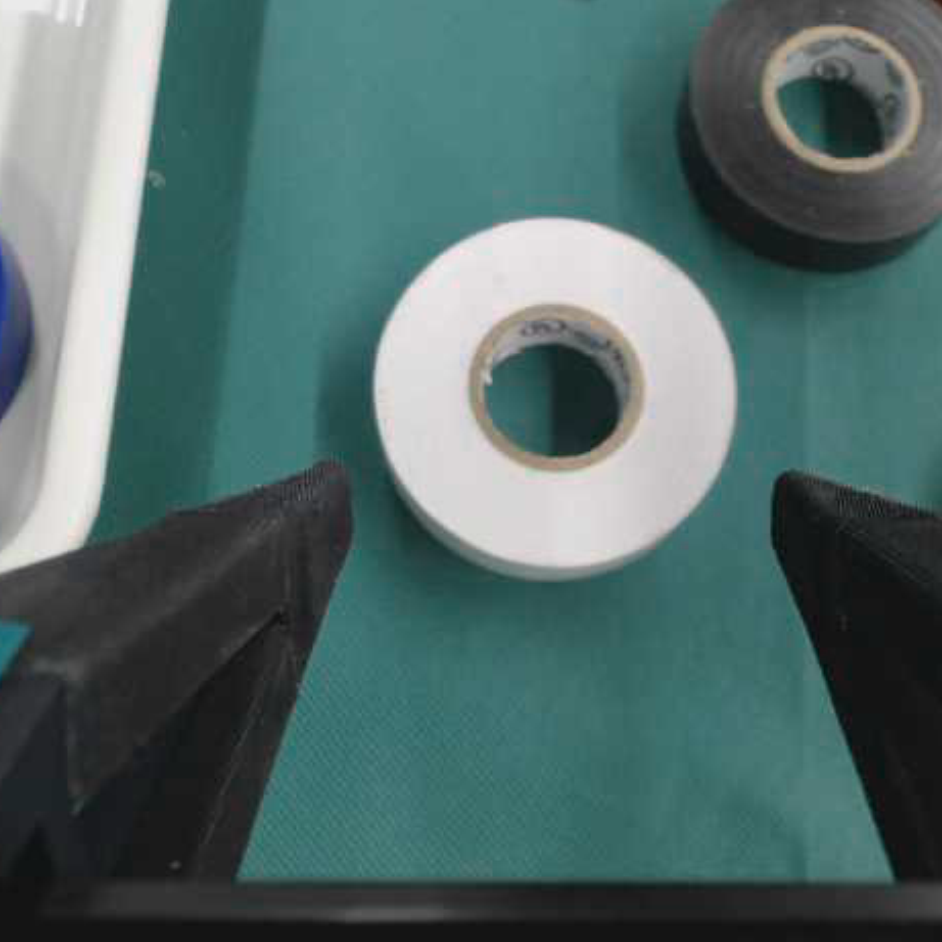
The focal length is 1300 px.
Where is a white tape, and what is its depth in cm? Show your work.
Position in the image: (434, 399)
Edges: (372, 399), (736, 399)
Size in the image = 736 - 372 = 364 px
True size ≈ 7.5 cm
Depth = focal length × true size / size in the image = 1300 × 7.5 / 364 = 26.8 cm
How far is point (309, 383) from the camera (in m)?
0.28
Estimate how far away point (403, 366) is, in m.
0.27
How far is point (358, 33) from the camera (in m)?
0.30
